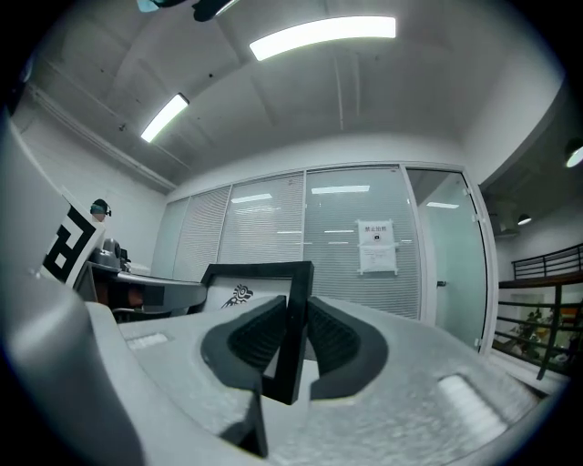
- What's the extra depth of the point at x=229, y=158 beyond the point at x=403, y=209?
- about 101 cm
